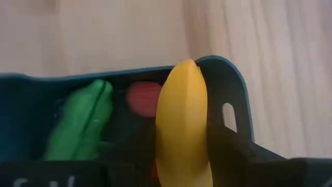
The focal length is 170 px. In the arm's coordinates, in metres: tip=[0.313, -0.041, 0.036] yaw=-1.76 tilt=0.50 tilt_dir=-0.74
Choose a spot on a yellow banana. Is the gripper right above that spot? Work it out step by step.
Yellow banana: pixel (181, 125)
Spot straight below the gripper: (180, 123)
Offset right in the image ~ -0.006 m
Offset up in the image ~ 0.001 m
Image right, in the arm's axes = (cos(yaw), sin(yaw)) = (cos(-1.76), sin(-1.76)) = (-0.188, -0.982)
Image up, in the arm's axes = (-sin(yaw), cos(yaw)) = (0.982, -0.188)
Move = offset right * image right + offset up * image up = -0.006 * (-0.188, -0.982) + 0.001 * (0.982, -0.188) = (0.002, 0.006) m
Target = tip + move = (0.313, -0.041) + (0.002, 0.006) = (0.315, -0.035) m
Distance to move = sqrt(0.002**2 + 0.006**2) = 0.006 m
Lined up (within 0.02 m)? 0.006 < 0.02, so yes
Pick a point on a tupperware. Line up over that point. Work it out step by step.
Tupperware: pixel (227, 83)
Spot straight below the gripper: (180, 123)
Offset right in the image ~ 0.041 m
Offset up in the image ~ 0.028 m
Image right, in the arm's axes = (cos(yaw), sin(yaw)) = (cos(-1.76), sin(-1.76)) = (-0.188, -0.982)
Image up, in the arm's axes = (-sin(yaw), cos(yaw)) = (0.982, -0.188)
Move = offset right * image right + offset up * image up = 0.041 * (-0.188, -0.982) + 0.028 * (0.982, -0.188) = (0.020, -0.046) m
Target = tip + move = (0.313, -0.041) + (0.020, -0.046) = (0.333, -0.087) m
Distance to move = sqrt(0.020**2 + (-0.046)**2) = 0.050 m
Lined up before the move (within 0.02 m)? 0.050 >= 0.02, so no
